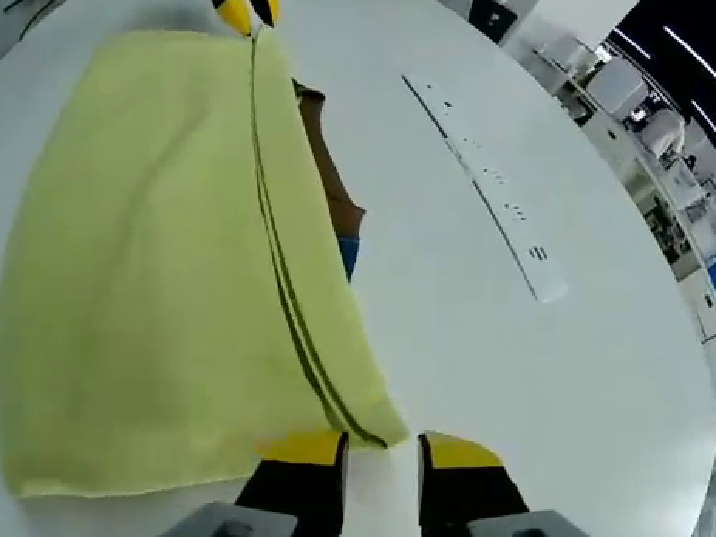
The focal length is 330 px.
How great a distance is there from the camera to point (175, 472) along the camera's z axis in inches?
3.55

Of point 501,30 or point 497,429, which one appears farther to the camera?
point 501,30

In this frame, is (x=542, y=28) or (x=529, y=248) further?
(x=542, y=28)

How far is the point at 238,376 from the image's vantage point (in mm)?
118

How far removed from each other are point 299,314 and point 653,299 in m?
0.513

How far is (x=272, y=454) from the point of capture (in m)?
0.084

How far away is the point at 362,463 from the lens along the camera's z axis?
123 mm

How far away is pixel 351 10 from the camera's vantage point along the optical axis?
444 millimetres

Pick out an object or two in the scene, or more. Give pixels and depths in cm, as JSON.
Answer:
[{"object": "template", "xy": [328, 177], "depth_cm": 19.4}]

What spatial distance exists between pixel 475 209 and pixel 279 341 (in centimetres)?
18.5

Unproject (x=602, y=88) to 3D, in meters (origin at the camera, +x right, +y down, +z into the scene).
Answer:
(1.524, -1.172, 1.407)

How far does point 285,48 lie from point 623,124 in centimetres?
243.8

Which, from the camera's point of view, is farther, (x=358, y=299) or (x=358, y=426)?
(x=358, y=299)

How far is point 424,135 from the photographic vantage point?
274 millimetres

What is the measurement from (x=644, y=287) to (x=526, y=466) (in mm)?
386

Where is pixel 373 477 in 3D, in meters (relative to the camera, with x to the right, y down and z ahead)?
(0.006, 0.090, 0.121)

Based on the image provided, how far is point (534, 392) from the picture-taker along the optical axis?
0.174m

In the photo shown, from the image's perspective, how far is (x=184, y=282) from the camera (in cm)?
13.0
